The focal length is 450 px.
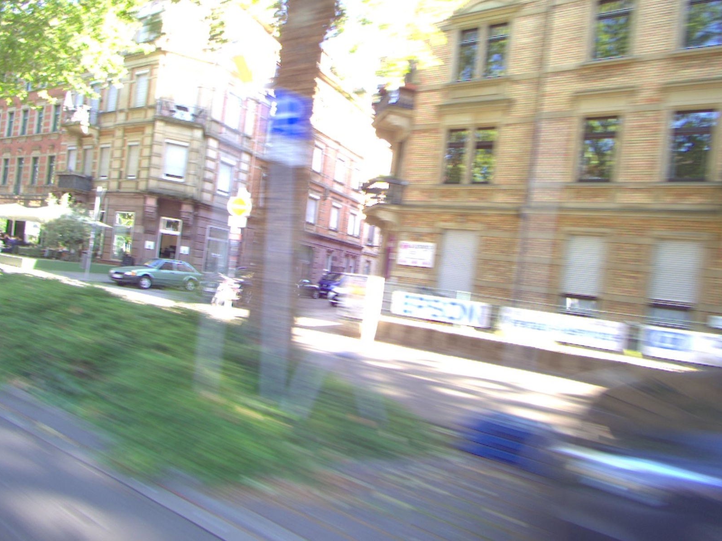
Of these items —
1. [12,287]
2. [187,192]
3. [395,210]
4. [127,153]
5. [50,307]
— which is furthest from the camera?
[127,153]

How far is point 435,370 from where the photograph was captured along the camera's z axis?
25.0ft

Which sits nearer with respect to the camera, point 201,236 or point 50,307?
point 50,307

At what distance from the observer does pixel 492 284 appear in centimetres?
1537

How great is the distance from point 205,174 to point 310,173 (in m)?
22.8

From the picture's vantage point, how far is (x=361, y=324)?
1018cm

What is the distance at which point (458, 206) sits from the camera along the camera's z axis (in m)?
16.1

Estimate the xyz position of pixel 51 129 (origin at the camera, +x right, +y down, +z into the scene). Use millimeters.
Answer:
(-21644, -9487, 30390)

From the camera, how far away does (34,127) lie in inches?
1237

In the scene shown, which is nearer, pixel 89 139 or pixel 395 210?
pixel 395 210

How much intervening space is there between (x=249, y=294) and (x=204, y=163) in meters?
23.1

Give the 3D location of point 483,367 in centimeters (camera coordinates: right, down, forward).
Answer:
(230, 177, 846)

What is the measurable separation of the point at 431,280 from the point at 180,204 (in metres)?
15.9

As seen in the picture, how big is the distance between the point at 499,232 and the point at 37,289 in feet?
43.3

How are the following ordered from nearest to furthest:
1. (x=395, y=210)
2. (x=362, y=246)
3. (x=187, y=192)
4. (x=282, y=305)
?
(x=282, y=305)
(x=395, y=210)
(x=187, y=192)
(x=362, y=246)

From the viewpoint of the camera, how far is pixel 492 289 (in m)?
15.4

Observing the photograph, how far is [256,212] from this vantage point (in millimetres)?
4667

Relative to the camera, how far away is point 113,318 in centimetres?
499

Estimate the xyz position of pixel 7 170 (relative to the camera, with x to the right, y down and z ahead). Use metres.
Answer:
(-27.14, -7.45, 33.19)

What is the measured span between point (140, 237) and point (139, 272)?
25.3ft

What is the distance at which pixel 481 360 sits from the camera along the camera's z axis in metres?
9.20

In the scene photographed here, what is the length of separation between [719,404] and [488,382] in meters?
5.19
